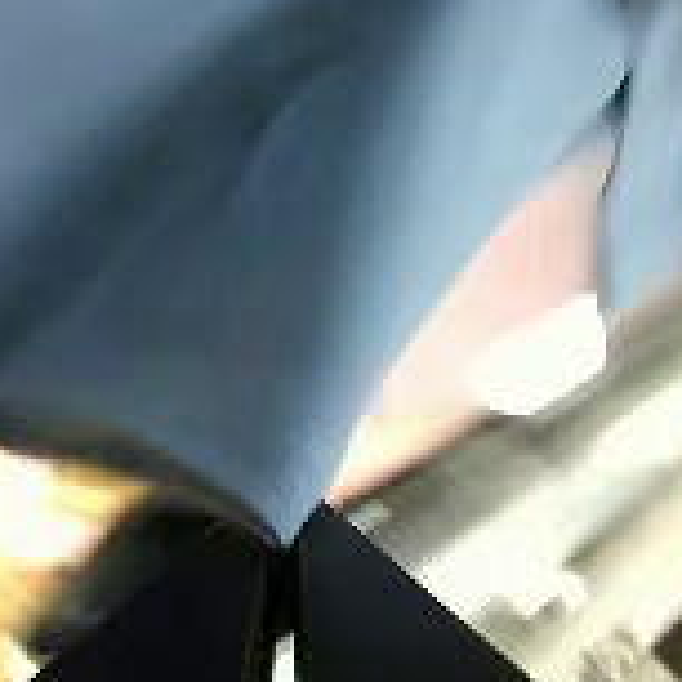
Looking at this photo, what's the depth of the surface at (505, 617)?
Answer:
About 473 millimeters.
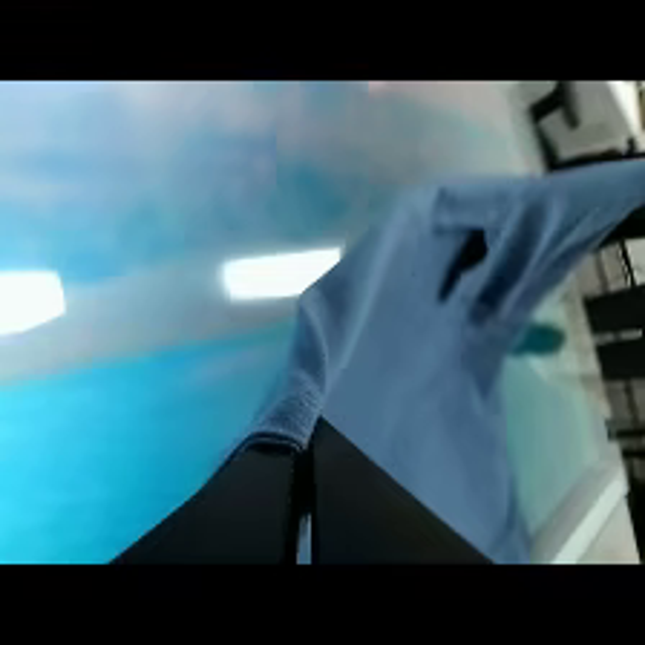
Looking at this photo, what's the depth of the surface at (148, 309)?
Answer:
About 448 millimeters.
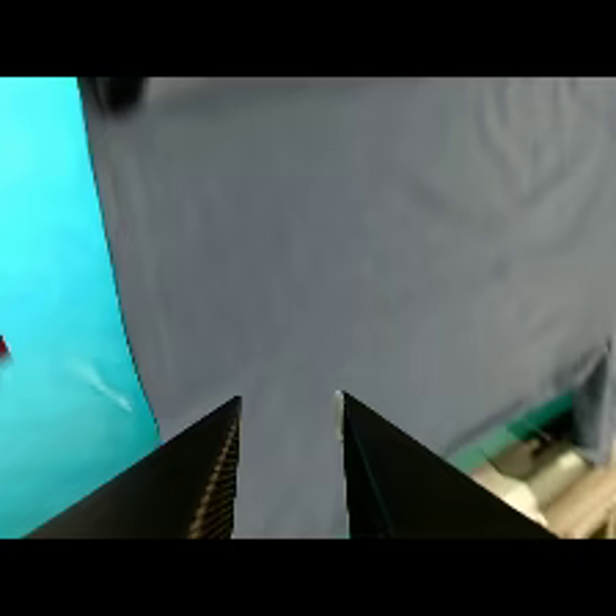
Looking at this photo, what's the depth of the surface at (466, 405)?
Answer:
About 501 millimeters.
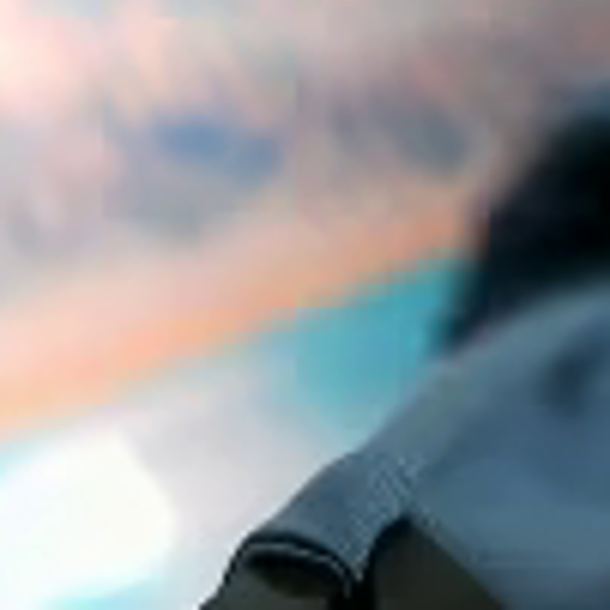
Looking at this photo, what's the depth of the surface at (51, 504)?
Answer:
About 638 millimeters.
